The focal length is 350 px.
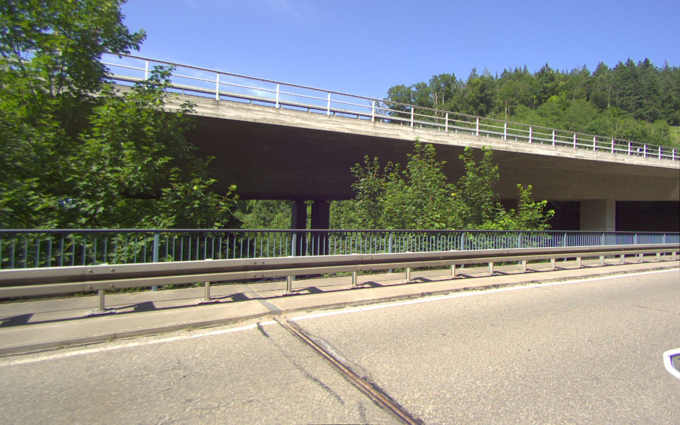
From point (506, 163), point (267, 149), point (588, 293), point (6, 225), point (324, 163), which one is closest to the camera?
point (6, 225)

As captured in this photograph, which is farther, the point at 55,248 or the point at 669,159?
the point at 669,159

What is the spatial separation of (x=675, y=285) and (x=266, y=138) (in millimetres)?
15936

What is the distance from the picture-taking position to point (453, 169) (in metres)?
24.7

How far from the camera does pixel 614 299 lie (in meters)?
6.30

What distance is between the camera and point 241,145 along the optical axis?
17.5 meters

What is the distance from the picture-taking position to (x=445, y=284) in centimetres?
674

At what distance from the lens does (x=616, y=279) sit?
853 cm

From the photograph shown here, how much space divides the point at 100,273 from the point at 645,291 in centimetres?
976

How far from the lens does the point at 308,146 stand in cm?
1915

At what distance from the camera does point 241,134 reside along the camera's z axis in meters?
16.9

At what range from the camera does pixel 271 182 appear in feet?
62.8

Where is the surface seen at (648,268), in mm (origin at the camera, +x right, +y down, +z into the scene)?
(9157, 1554, 10439)

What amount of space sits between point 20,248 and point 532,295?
28.7ft

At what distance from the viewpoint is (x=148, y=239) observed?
5.72 m

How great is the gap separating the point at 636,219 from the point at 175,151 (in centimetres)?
7968

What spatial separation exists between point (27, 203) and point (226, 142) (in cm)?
1062

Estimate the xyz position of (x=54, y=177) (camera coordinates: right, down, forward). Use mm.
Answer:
(-5722, -705, 6910)

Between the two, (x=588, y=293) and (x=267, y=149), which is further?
(x=267, y=149)

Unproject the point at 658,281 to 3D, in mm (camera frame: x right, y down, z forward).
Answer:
(7561, 1534, 8352)

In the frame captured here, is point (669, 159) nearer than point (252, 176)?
No

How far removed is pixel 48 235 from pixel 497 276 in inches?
352

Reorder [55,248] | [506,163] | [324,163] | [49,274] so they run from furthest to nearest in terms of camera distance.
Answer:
[506,163] → [324,163] → [55,248] → [49,274]
